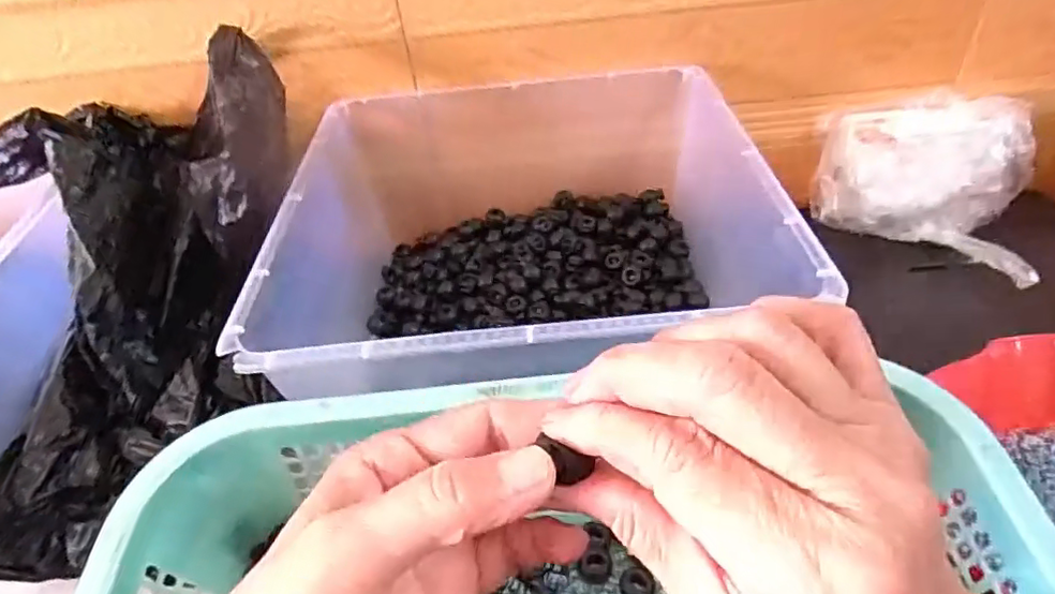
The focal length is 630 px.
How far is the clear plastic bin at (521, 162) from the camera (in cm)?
44.5
